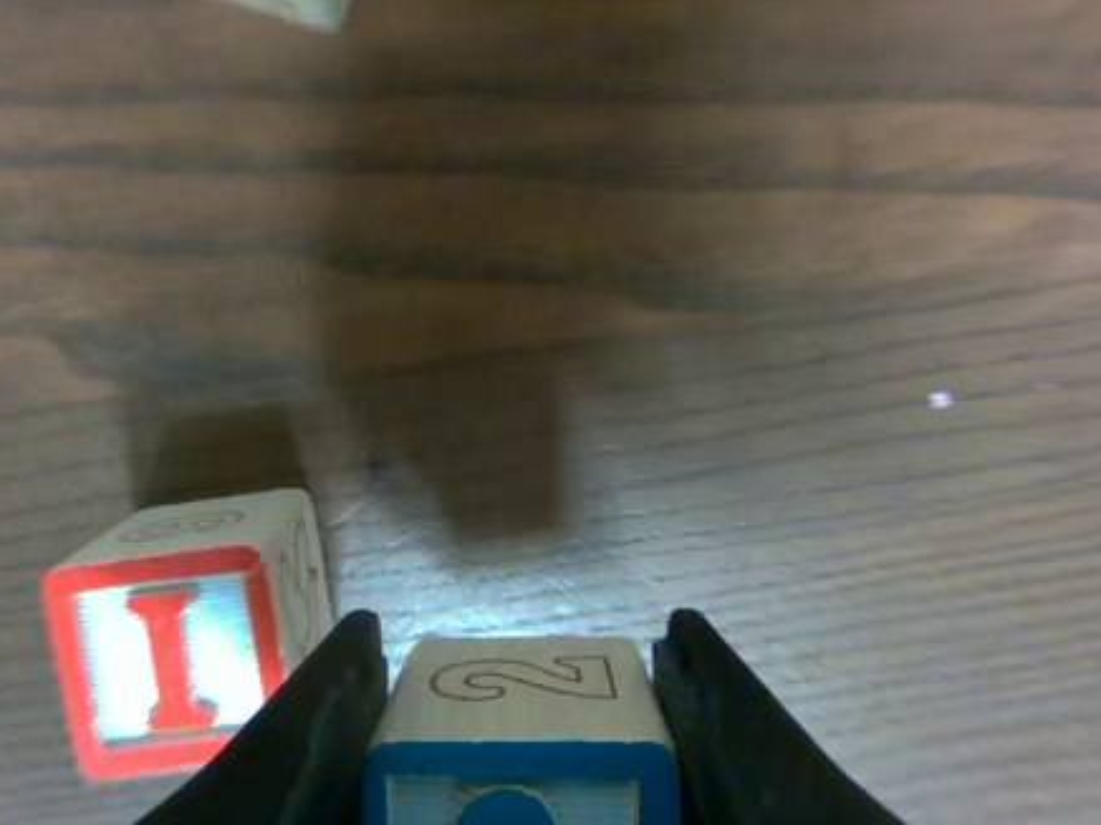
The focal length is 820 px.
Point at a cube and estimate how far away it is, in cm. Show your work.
Position in the image: (185, 606)
Endpoints: (57, 662), (330, 607)
Size in the image = sqrt((330 - 57)^2 + (662 - 607)^2) = 278 px
Real size ≈ 4.0 cm
Depth = focal length * real size / size in the image = 820 * 4.0 / 278 = 11.8 cm
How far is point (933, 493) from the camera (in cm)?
14.3
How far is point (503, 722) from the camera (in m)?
0.081
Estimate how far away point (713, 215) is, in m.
0.136
